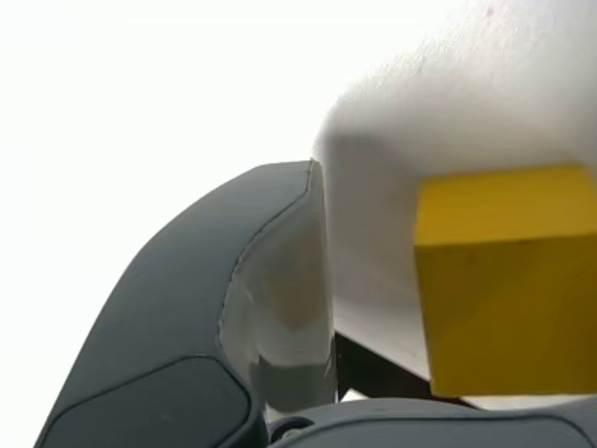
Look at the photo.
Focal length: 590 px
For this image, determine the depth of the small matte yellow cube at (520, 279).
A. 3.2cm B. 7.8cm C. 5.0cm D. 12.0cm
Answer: D
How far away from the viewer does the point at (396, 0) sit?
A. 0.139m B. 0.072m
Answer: A
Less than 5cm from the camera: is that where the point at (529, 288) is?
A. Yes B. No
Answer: B
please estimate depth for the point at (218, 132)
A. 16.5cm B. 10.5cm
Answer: A
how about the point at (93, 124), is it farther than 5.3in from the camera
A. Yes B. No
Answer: A
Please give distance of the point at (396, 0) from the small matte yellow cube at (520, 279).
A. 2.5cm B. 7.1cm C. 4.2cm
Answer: B
